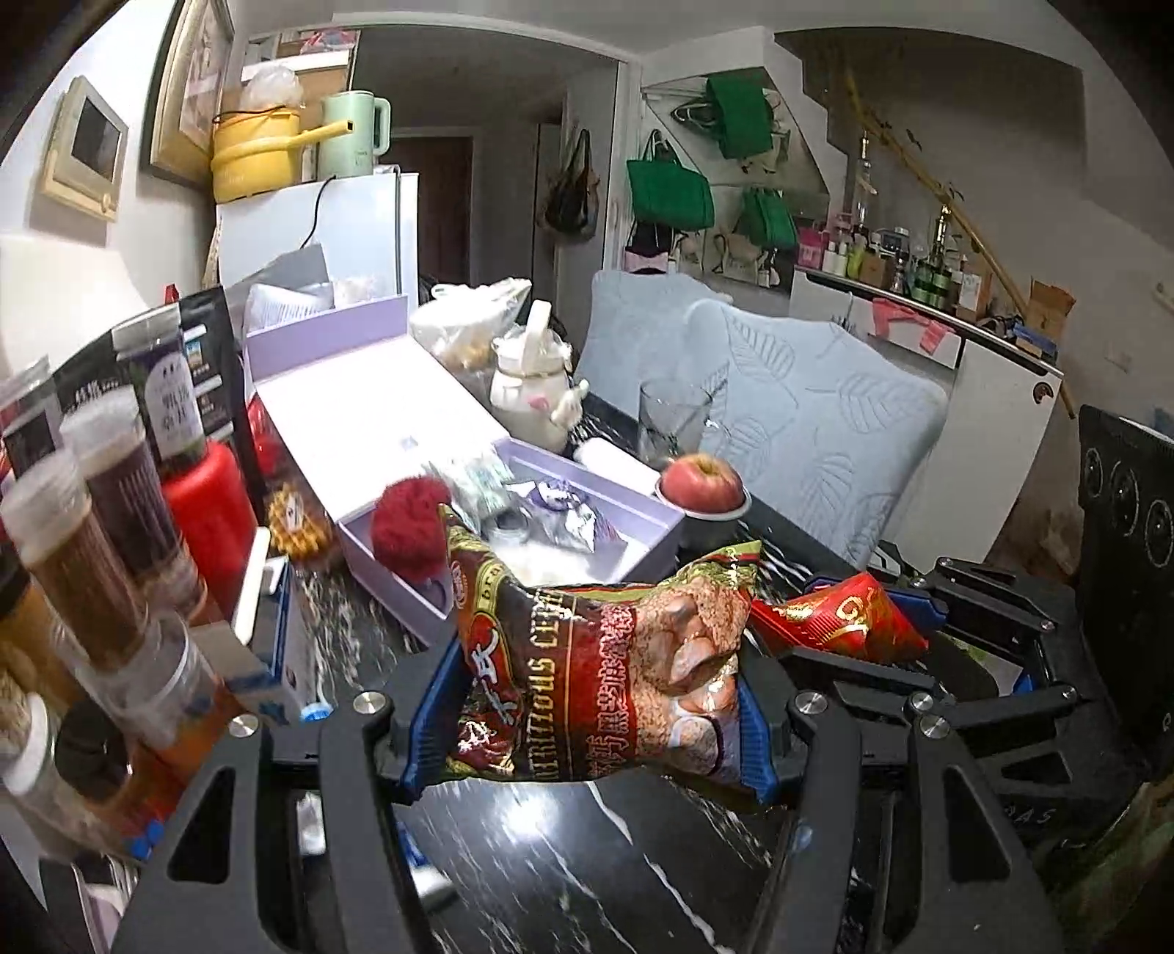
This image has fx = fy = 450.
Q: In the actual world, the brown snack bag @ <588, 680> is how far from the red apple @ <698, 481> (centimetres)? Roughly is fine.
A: 34 cm
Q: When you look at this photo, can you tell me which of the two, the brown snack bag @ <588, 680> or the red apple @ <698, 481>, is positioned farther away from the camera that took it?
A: The red apple
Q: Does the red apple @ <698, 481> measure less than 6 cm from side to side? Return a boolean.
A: False
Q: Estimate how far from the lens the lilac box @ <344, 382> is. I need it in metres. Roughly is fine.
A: 0.44 m
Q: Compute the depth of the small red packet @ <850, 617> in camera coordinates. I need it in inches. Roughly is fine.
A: 5 in
